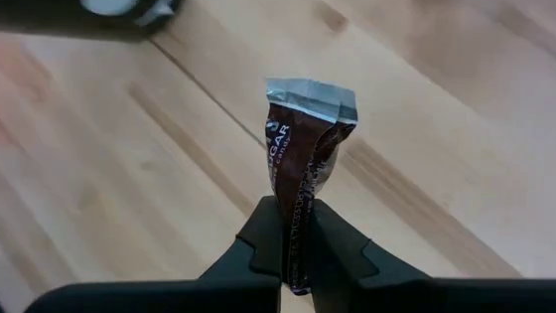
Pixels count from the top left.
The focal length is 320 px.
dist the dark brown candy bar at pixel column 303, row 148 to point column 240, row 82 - 0.128 metres.
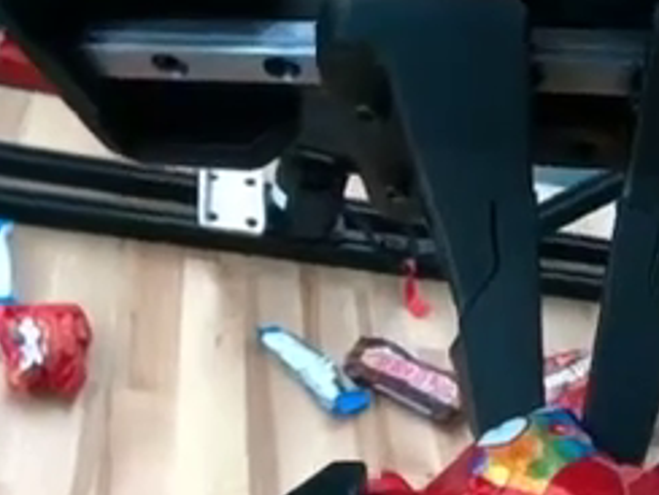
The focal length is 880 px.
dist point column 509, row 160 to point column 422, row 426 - 0.506 metres.
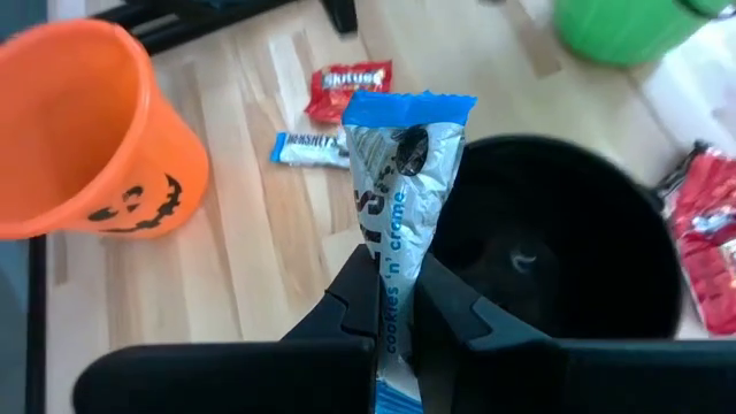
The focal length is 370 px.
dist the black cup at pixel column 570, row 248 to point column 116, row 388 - 0.298 metres.
